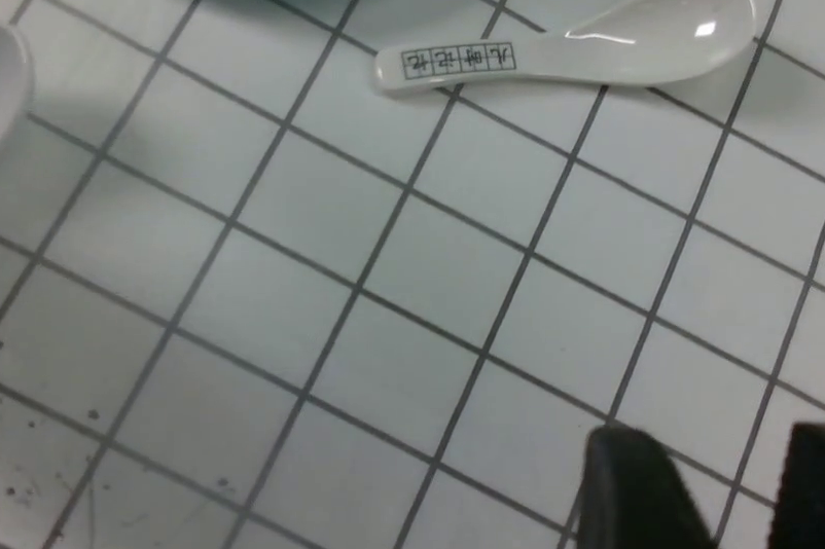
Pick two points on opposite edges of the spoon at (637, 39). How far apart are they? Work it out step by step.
True size ≈ 11.8 cm
Edge pixels: (425, 89), (754, 13)
Size in the image = sqrt((754 - 425)^2 + (89 - 13)^2) = 338 px
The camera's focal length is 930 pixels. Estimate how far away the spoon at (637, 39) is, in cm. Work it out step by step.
Depth = focal length * true size / size in the image = 930 * 11.8 / 338 = 32.5 cm
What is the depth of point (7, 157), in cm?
30.5
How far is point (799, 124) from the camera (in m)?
0.357
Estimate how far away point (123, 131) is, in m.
0.313
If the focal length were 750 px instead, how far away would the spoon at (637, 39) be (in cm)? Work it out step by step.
Depth = focal length * true size / size in the image = 750 * 11.8 / 338 = 26.2 cm
